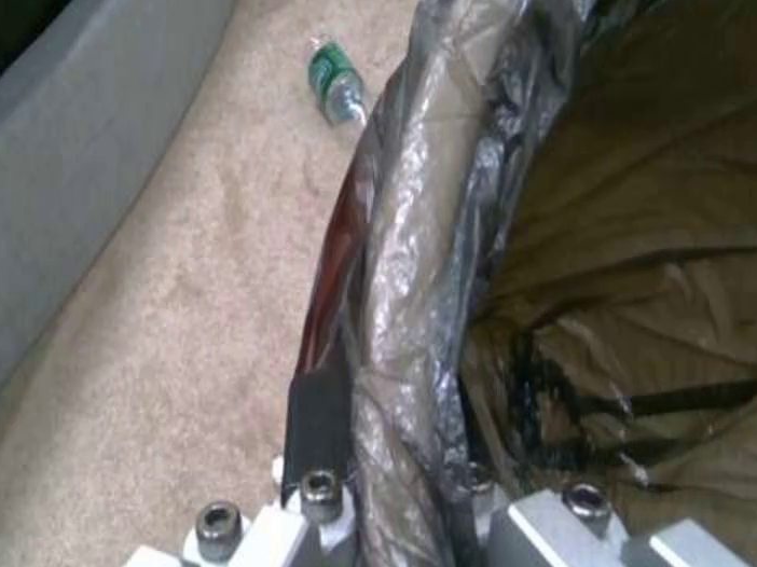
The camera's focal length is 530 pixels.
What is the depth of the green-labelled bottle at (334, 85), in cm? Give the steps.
True size: about 7.3 cm
Opposite edges: (312, 94), (361, 76)
Size in the image = sqrt((361 - 312)^2 + (94 - 76)^2) = 52 px
Depth = focal length * true size / size in the image = 530 * 7.3 / 52 = 74.4 cm
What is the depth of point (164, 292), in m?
0.644
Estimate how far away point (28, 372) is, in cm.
59.3
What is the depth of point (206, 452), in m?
0.546
